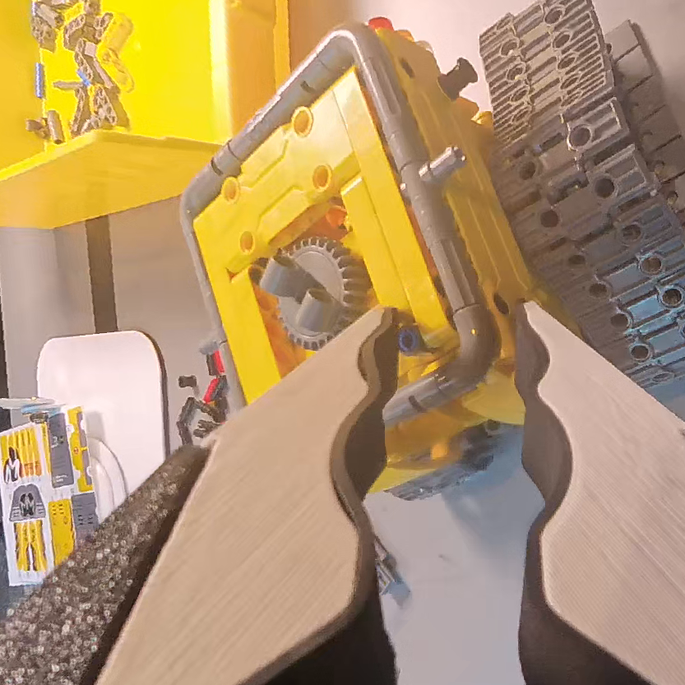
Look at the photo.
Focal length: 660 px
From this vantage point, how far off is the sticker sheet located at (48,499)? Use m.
0.543 m
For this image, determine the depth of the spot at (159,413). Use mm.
438 mm
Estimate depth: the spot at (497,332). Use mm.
140 mm
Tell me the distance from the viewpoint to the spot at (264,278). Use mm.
178 mm
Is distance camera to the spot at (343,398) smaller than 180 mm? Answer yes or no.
yes
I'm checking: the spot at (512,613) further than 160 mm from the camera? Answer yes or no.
yes
